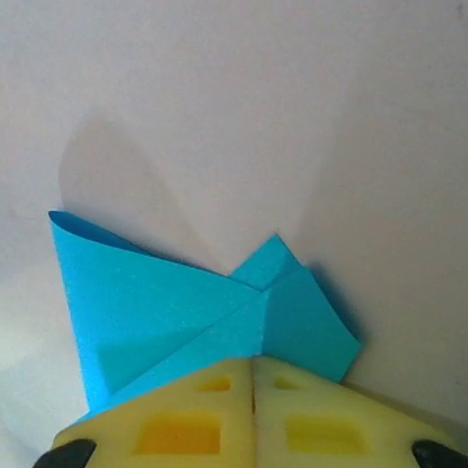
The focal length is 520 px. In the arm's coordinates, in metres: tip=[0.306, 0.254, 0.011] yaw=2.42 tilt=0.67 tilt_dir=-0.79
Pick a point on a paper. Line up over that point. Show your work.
Paper: at (155, 320)
Going straight down, the gripper lands at: (261, 377)
Error right in the picture: about -0.026 m
Error up in the picture: about 0.001 m
Picture right, in the arm's axes = (cos(yaw), sin(yaw)) = (cos(2.42), sin(2.42)) = (-0.751, 0.661)
Picture up, in the arm's axes = (-sin(yaw), cos(yaw)) = (-0.661, -0.751)
Move = error right * picture right + error up * picture up = -0.026 * (-0.751, 0.661) + 0.001 * (-0.661, -0.751) = (0.019, -0.018) m
Target = tip + move = (0.306, 0.254) + (0.019, -0.018) = (0.325, 0.236) m
Length of the move = sqrt(0.019^2 + (-0.018)^2) = 0.026 m
Lined up to begin with (within 0.02 m)? 0.026 >= 0.02, so no
